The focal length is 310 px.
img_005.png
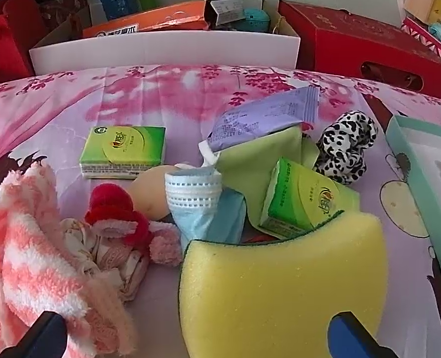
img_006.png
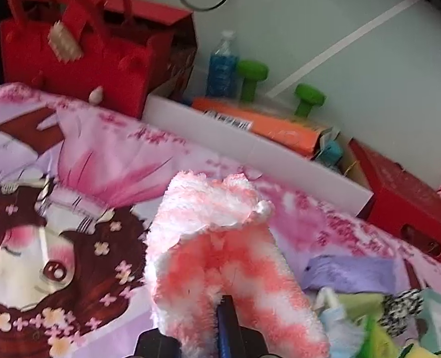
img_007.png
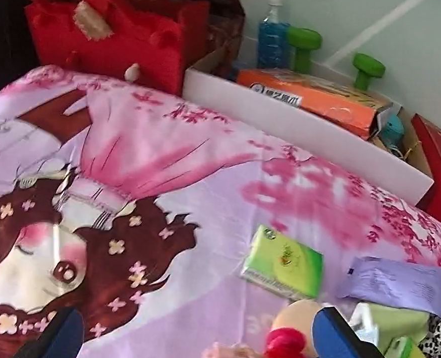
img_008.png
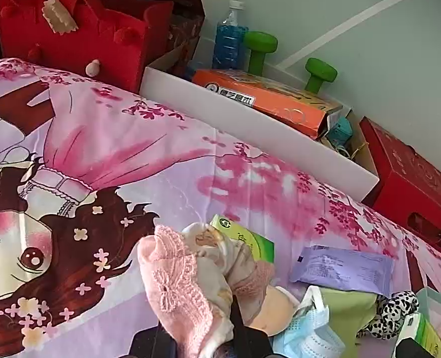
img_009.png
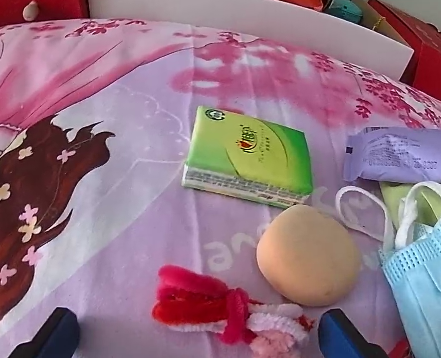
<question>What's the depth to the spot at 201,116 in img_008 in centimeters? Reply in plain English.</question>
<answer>Roughly 45.8 cm from the viewpoint.</answer>
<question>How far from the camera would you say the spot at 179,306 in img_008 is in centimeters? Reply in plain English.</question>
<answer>Its depth is about 8.7 cm.</answer>
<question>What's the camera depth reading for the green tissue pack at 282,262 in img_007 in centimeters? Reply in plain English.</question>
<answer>The depth is 23.1 cm.</answer>
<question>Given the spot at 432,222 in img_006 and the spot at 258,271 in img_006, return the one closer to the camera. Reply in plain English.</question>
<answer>The spot at 258,271 in img_006 is in front.</answer>
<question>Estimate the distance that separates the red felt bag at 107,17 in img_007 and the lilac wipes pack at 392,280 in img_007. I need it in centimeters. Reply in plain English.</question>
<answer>About 46.6 cm.</answer>
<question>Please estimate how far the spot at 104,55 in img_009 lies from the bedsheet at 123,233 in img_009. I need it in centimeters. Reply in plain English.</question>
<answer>I'd say 17.8 cm.</answer>
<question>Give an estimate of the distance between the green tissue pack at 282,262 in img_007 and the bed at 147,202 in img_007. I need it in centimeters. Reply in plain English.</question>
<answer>About 12.9 cm apart.</answer>
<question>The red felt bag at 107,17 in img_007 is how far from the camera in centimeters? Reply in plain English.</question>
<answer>That's 37.8 cm.</answer>
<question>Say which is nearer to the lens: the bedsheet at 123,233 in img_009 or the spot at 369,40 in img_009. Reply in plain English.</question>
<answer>The bedsheet at 123,233 in img_009 is nearer.</answer>
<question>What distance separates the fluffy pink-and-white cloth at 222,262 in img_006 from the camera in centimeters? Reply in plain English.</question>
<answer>I'd estimate 10.5 cm.</answer>
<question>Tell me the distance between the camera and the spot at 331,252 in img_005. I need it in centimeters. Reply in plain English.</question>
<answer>The depth is 11.8 cm.</answer>
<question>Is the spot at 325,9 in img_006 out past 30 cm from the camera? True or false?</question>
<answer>True.</answer>
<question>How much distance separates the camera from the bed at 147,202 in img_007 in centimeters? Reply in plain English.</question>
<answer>I'd estimate 27.2 cm.</answer>
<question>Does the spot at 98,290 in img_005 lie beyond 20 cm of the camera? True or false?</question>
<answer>False.</answer>
